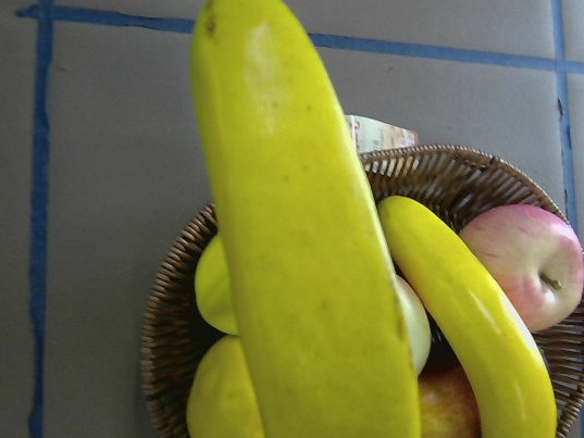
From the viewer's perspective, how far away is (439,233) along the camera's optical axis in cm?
30.7

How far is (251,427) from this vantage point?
0.25m

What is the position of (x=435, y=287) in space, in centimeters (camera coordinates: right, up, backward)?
(8.3, -4.0, -29.1)

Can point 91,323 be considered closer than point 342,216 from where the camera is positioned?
No

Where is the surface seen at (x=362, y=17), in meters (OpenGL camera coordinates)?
(0.054, 0.153, -0.387)

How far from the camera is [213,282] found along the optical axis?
0.28 m

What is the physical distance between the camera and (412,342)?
0.927 ft

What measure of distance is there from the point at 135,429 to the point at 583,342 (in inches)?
12.38

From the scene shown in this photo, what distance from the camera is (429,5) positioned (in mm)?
403

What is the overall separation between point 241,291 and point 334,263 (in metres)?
0.03

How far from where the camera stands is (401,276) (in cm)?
32.1

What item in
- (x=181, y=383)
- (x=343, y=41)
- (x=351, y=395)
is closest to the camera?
(x=351, y=395)

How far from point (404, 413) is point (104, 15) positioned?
319 mm

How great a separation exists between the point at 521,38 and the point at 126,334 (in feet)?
1.26

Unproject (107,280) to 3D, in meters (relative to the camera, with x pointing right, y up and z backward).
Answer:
(-0.118, -0.040, -0.320)

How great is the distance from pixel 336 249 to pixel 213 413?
0.16 metres

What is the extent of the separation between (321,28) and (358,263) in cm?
28.9

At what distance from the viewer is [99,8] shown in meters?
0.34

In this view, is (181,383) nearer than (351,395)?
No

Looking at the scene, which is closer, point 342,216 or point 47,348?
point 342,216

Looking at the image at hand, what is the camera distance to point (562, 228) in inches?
12.24

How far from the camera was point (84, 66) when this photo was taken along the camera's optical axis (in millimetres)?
331

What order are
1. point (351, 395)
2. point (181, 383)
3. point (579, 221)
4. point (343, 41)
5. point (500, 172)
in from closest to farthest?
point (351, 395) < point (181, 383) < point (500, 172) < point (343, 41) < point (579, 221)
